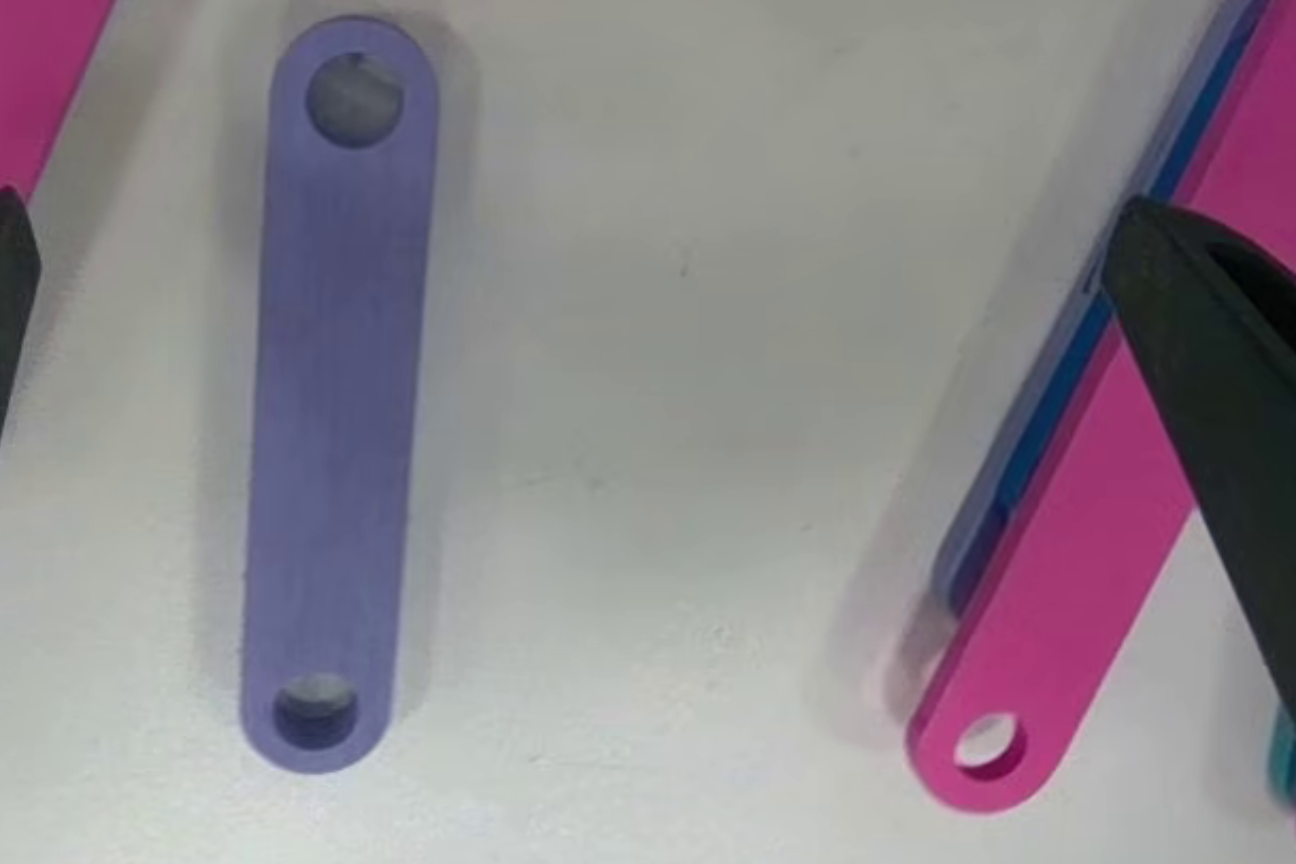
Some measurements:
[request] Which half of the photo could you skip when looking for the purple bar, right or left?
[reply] right
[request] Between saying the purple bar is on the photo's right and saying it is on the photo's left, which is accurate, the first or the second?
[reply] the second
